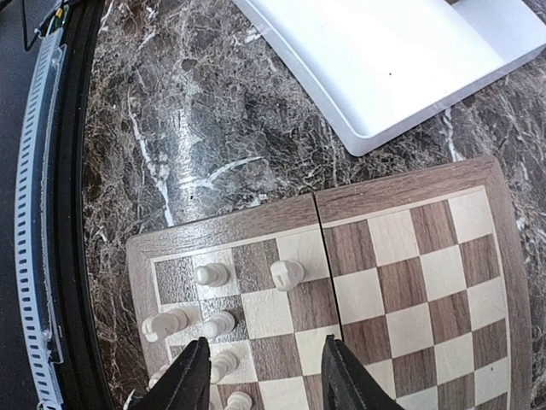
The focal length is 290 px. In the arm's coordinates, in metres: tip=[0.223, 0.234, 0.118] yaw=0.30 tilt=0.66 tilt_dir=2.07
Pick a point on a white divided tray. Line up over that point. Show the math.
White divided tray: pixel (384, 64)
Going straight down, the gripper lands at: (286, 314)
Gap right in the picture ≈ 0.087 m
Gap up in the picture ≈ 0.192 m
Picture right, in the arm's axes = (cos(yaw), sin(yaw)) = (cos(0.30), sin(0.30)) = (0.955, 0.296)
Picture up, in the arm's axes = (-sin(yaw), cos(yaw)) = (-0.296, 0.955)
Move = gap right × picture right + gap up × picture up = 0.087 × (0.955, 0.296) + 0.192 × (-0.296, 0.955) = (0.026, 0.209) m
New position = tip + move = (0.223, 0.234) + (0.026, 0.209) = (0.249, 0.443) m
Distance to move = √(0.026² + 0.209²) = 0.211 m
Already lined up (within 0.02 m)? 0.211 ≥ 0.02, so no
